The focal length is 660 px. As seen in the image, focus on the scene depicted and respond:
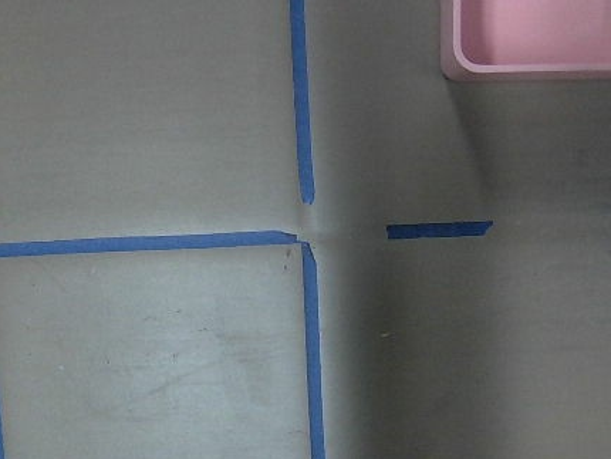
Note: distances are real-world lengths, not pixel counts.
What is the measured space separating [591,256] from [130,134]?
0.339 metres

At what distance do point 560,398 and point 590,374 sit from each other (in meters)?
0.028

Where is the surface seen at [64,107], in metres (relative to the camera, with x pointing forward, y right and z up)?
(0.473, -0.171, 0.087)

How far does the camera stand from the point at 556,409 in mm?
475

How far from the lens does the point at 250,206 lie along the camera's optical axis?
47.3cm

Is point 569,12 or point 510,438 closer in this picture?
point 569,12

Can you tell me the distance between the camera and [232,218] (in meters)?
0.474

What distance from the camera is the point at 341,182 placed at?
0.468 m

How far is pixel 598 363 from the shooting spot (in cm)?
47.1

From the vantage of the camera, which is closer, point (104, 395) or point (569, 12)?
point (569, 12)

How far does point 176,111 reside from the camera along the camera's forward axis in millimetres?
469

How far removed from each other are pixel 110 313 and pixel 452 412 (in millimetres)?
262

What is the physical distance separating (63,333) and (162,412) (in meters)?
0.094

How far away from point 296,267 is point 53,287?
0.179 m

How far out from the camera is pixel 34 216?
18.97 inches

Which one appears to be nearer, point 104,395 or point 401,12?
point 401,12

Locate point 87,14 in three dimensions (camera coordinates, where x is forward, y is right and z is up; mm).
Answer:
(466, -152, 150)

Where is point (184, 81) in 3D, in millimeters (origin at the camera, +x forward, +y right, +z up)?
(467, -85, 104)

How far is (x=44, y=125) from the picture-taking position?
18.71 inches

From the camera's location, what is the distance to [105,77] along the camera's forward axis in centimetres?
47.0

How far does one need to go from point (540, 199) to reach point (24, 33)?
38.1 centimetres
